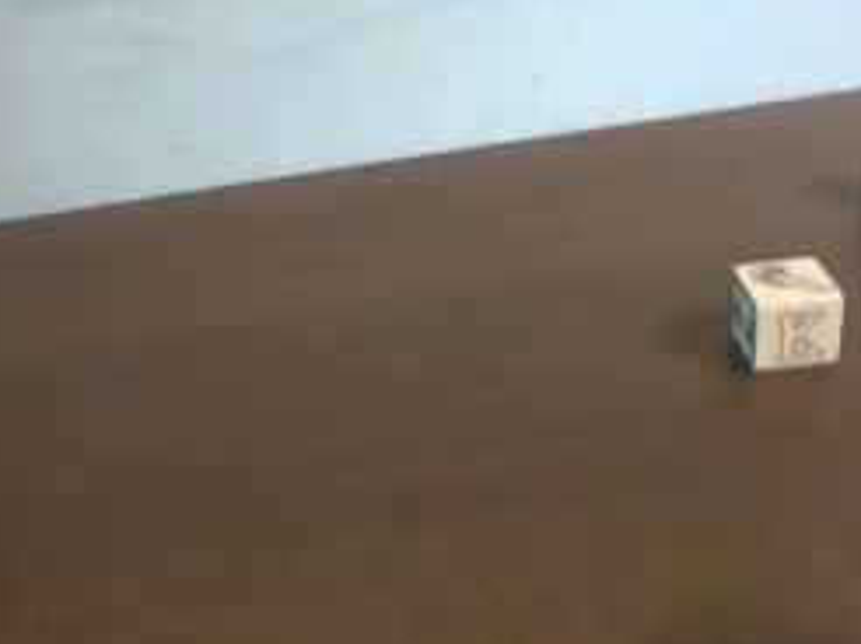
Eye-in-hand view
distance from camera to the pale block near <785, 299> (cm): 39.9
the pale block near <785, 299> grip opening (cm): 3.6
